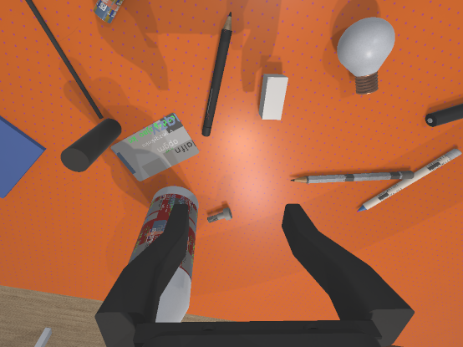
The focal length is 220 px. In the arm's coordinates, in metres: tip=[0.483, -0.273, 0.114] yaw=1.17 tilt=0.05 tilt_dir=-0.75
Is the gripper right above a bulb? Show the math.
Bulb: pixel (366, 51)
Spot straight below the gripper: (226, 139)
Offset right in the picture ≈ 0.100 m
Offset up in the picture ≈ 0.092 m
Picture right, in the arm's axes = (cos(yaw), sin(yaw)) = (cos(1.17), sin(1.17)) = (0.390, 0.921)
Picture up, in the arm's axes = (-sin(yaw), cos(yaw)) = (-0.921, 0.390)
Move = offset right × picture right + offset up × picture up = 0.100 × (0.390, 0.921) + 0.092 × (-0.921, 0.390) = (-0.046, 0.128) m
Target = tip + move = (0.483, -0.273) + (-0.046, 0.128) = (0.437, -0.145) m
Length of the move = √((-0.046)² + 0.128²) = 0.136 m
Lined up (within 0.02 m)? 0.136 ≥ 0.02, so no
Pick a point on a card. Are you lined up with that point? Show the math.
Card: pixel (155, 147)
Spot straight below the gripper: (226, 139)
Offset right in the picture ≈ -0.079 m
Offset up in the picture ≈ -0.010 m
Picture right, in the arm's axes = (cos(yaw), sin(yaw)) = (cos(1.17), sin(1.17)) = (0.390, 0.921)
Picture up, in the arm's axes = (-sin(yaw), cos(yaw)) = (-0.921, 0.390)
Move = offset right × picture right + offset up × picture up = -0.079 × (0.390, 0.921) + (-0.010) × (-0.921, 0.390) = (-0.022, -0.077) m
Target = tip + move = (0.483, -0.273) + (-0.022, -0.077) = (0.461, -0.350) m
Length of the move = √((-0.022)² + (-0.077)²) = 0.080 m
Lined up (within 0.02 m)? 0.080 ≥ 0.02, so no
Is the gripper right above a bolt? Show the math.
Bolt: pixel (221, 216)
Spot straight below the gripper: (226, 139)
Offset right in the picture ≈ -0.004 m
Offset up in the picture ≈ -0.103 m
Picture right, in the arm's axes = (cos(yaw), sin(yaw)) = (cos(1.17), sin(1.17)) = (0.390, 0.921)
Picture up, in the arm's axes = (-sin(yaw), cos(yaw)) = (-0.921, 0.390)
Move = offset right × picture right + offset up × picture up = -0.004 × (0.390, 0.921) + (-0.103) × (-0.921, 0.390) = (0.093, -0.044) m
Target = tip + move = (0.483, -0.273) + (0.093, -0.044) = (0.576, -0.317) m
Length of the move = √(0.093² + (-0.044)²) = 0.103 m
Lined up (within 0.02 m)? 0.103 ≥ 0.02, so no
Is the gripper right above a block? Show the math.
Block: pixel (272, 96)
Spot straight below the gripper: (226, 139)
Offset right in the picture ≈ 0.039 m
Offset up in the picture ≈ 0.052 m
Picture right, in the arm's axes = (cos(yaw), sin(yaw)) = (cos(1.17), sin(1.17)) = (0.390, 0.921)
Picture up, in the arm's axes = (-sin(yaw), cos(yaw)) = (-0.921, 0.390)
Move = offset right × picture right + offset up × picture up = 0.039 × (0.390, 0.921) + 0.052 × (-0.921, 0.390) = (-0.033, 0.056) m
Target = tip + move = (0.483, -0.273) + (-0.033, 0.056) = (0.450, -0.217) m
Length of the move = √((-0.033)² + 0.056²) = 0.065 m
Lined up (within 0.02 m)? 0.065 ≥ 0.02, so no
